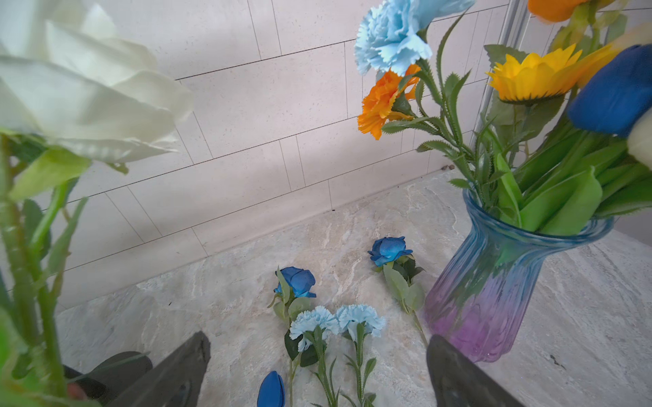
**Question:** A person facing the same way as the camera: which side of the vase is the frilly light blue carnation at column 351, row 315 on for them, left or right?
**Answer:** left

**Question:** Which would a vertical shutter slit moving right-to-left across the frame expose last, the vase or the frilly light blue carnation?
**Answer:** the frilly light blue carnation

